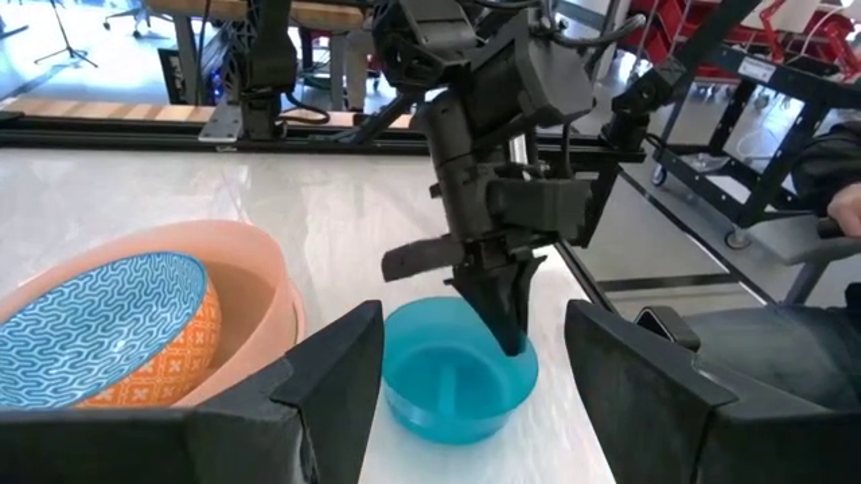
I need the approach-axis distance from the fingertips to the light blue patterned bowl at (93, 316). I need it in centimetres.
~14.4cm
I need the approach-axis distance from the fingertips to the small teal bowl at (451, 383). I need it in centimetres.
~18.4cm
Based on the hand-eye camera, up or down to aim at the small teal bowl at (451, 383)?
down
Left or right: where is the light blue patterned bowl at (93, 316) relative to the jaws?
left
